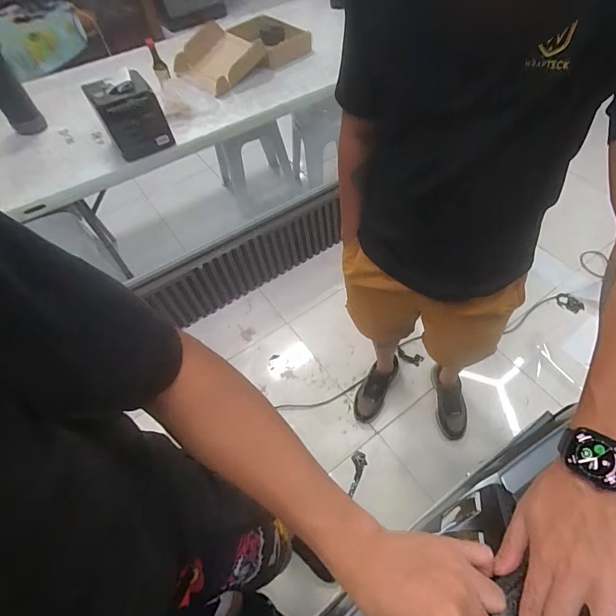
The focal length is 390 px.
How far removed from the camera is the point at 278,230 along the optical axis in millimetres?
1589

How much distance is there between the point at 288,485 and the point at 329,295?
147.3 cm

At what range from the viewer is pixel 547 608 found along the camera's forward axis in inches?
10.88

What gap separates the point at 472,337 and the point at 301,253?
42.12 inches

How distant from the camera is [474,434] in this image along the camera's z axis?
127.2 centimetres

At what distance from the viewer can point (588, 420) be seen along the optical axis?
1.022ft

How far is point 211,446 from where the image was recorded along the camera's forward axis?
34.3cm

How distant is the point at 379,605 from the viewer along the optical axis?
302 millimetres

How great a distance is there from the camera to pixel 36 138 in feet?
4.453

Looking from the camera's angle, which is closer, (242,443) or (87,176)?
(242,443)

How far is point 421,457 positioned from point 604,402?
109.2 cm

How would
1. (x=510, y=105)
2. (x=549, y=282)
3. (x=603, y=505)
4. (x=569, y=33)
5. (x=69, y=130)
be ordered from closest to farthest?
(x=603, y=505), (x=569, y=33), (x=510, y=105), (x=69, y=130), (x=549, y=282)

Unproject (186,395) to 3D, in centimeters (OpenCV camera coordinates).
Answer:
(-9.8, 7.3, 33.8)

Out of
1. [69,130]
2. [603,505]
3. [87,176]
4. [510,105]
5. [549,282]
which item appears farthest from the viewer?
[549,282]

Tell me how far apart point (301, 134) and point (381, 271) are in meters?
1.504

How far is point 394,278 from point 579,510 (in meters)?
0.544

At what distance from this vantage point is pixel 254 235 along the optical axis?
157.8 cm

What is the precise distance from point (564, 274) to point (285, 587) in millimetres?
1626

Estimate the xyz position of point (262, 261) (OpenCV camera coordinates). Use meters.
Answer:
(-0.185, -0.198, 1.704)

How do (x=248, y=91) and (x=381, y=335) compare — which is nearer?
(x=381, y=335)

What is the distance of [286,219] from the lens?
163.1 centimetres

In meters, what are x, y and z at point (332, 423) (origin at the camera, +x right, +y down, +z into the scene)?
(0.097, 0.423, 1.434)

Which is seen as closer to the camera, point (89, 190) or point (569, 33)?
point (569, 33)
